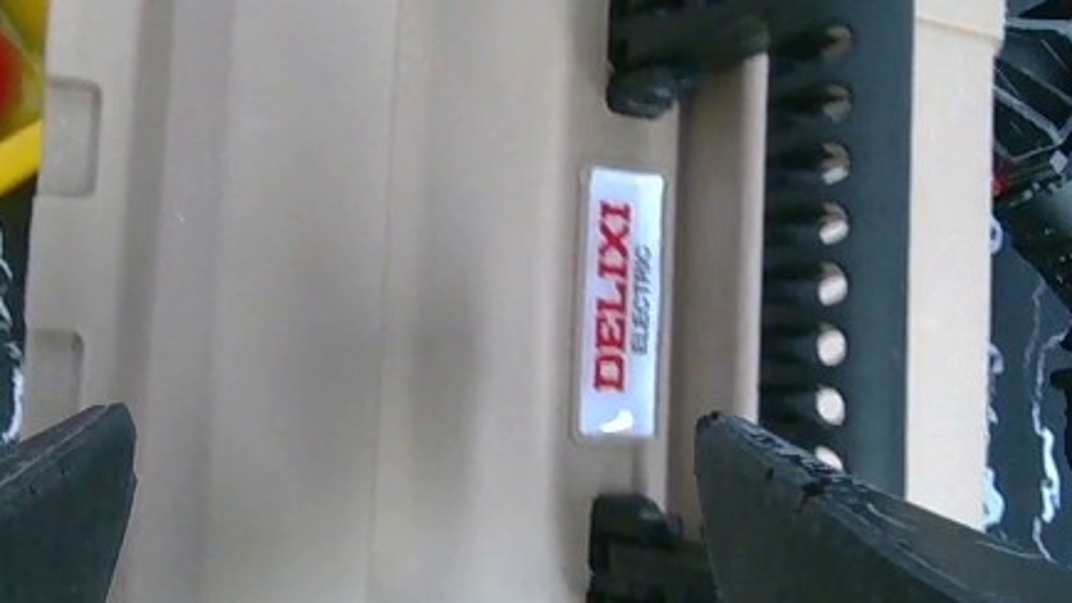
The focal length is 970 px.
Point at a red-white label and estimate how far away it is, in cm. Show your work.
Location: (623, 258)
Opposite edges: (617, 437), (625, 172)
Size in pixels = √((625 - 617)² + (437 - 172)²) = 265 px
Actual size ≈ 5.9 cm
Distance from the camera = focal length × actual size / size in pixels = 970 × 5.9 / 265 = 21.6 cm
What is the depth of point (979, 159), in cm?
23.5
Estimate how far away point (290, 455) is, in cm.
16.6
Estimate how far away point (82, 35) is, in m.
0.19
